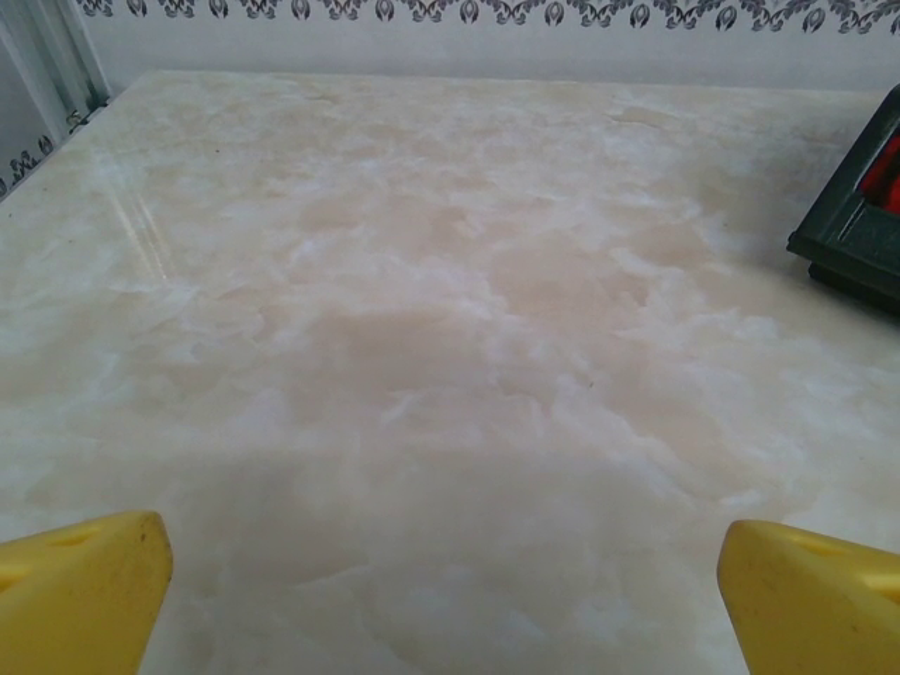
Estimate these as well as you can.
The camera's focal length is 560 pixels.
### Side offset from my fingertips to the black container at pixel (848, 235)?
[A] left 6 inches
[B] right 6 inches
[B]

